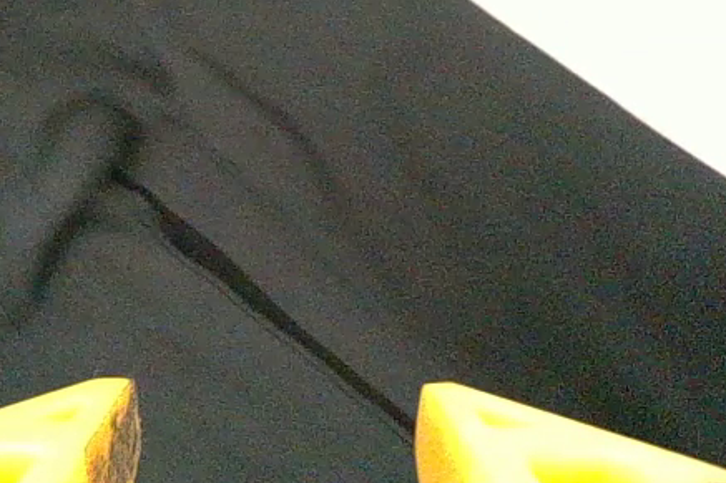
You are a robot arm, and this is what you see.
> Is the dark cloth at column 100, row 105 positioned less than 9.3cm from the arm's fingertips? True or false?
false
